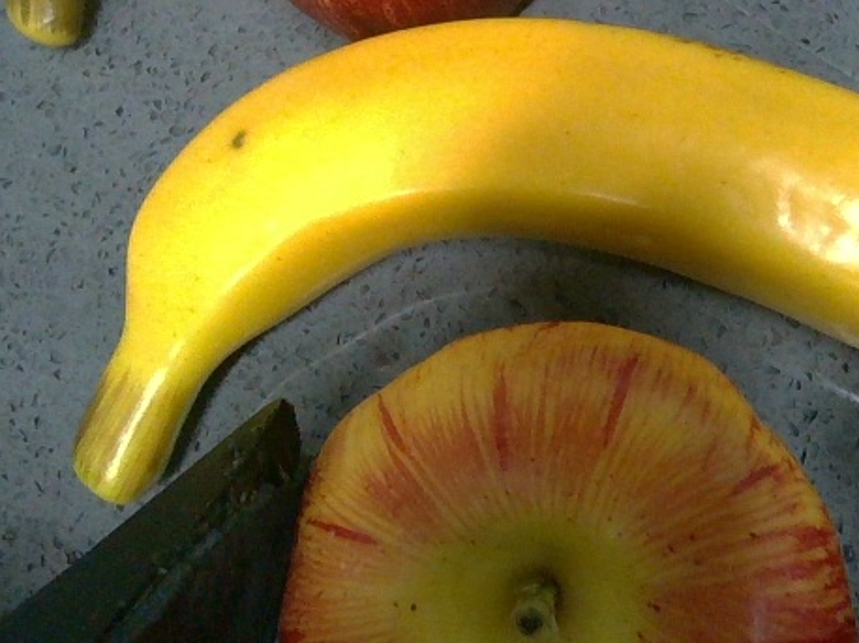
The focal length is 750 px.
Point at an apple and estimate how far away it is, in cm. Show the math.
Position in the image: (559, 507)
Endpoints: (302, 506), (824, 506)
Span in pixels = 824 - 302 = 522 px
Physical span: about 5.8 cm
Distance = focal length * physical span / span in pixels = 750 * 5.8 / 522 = 8.3 cm
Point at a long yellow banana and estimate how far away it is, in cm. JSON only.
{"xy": [754, 179], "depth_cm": 11.7}
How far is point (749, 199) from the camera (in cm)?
11.8
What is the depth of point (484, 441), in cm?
8.1
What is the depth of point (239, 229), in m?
0.131
